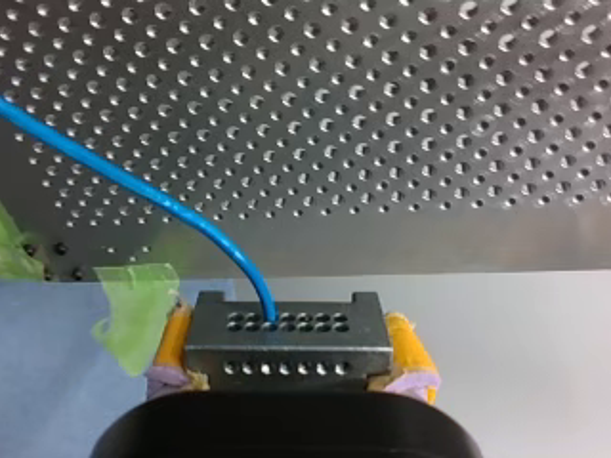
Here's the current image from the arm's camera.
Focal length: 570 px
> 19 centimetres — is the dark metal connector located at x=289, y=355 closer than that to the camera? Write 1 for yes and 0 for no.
1
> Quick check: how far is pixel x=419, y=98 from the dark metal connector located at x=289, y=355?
about 25.1 centimetres
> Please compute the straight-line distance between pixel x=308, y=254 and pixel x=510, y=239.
about 14.2 centimetres
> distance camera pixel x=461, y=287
about 46.5 centimetres
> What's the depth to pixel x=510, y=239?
about 40.1 centimetres
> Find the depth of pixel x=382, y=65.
about 32.4 centimetres
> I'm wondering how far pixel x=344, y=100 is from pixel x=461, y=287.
about 20.2 centimetres
